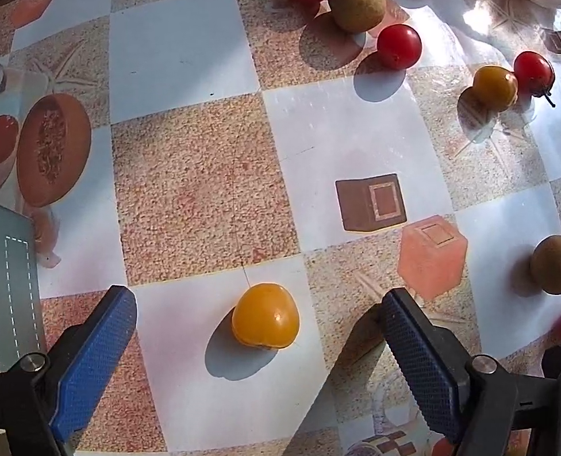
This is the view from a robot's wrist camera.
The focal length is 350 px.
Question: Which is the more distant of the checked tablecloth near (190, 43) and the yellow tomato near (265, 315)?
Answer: Farther: the checked tablecloth

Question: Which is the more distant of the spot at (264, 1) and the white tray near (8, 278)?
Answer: Farther: the spot at (264, 1)

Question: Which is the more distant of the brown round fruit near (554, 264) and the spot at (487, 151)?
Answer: Farther: the spot at (487, 151)

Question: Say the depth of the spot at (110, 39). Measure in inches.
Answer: I'd estimate 5.4in.

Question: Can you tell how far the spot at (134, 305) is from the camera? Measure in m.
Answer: About 0.114m from the camera.

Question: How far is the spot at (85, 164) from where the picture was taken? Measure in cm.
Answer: Estimated at 12.6cm.

